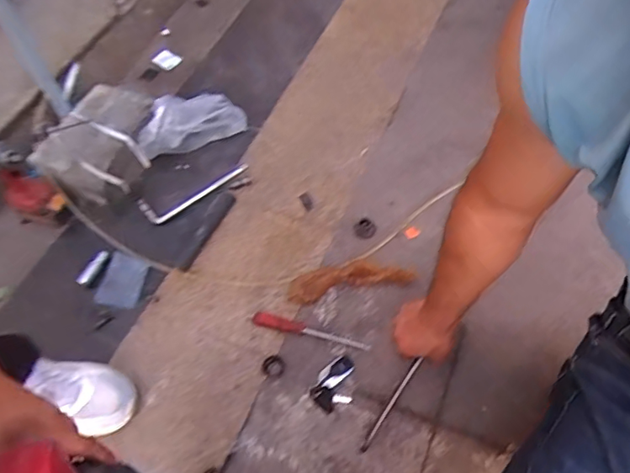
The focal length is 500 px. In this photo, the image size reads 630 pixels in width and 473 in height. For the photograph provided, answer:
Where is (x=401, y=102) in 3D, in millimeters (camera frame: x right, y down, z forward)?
(216, -334, 1232)

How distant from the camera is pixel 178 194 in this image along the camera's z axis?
1142 mm

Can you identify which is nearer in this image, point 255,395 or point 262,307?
point 255,395

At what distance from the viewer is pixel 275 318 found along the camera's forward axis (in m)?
0.944

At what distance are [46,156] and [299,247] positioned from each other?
575 millimetres

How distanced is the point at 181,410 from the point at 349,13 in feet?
3.880

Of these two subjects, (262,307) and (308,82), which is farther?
(308,82)

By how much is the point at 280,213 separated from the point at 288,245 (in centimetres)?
8.4

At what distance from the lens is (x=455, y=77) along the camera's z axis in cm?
123.4

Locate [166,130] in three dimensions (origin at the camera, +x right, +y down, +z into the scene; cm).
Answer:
(-32.0, -22.8, 108.3)

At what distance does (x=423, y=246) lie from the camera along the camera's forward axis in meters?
0.980

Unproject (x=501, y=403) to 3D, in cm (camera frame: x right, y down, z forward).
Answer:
(30.3, 27.1, 80.0)

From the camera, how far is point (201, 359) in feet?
3.040

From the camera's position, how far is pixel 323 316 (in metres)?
0.944

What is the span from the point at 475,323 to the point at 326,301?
0.279m

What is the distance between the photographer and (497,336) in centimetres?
88.7

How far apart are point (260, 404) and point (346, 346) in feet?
0.589

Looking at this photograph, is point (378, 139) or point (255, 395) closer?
point (255, 395)

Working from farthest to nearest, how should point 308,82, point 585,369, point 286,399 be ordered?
point 308,82 → point 286,399 → point 585,369

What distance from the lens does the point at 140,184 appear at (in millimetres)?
1159

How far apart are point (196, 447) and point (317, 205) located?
531 millimetres

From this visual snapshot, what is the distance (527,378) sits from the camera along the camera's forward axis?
0.812m

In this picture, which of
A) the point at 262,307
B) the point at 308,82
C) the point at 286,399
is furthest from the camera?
the point at 308,82
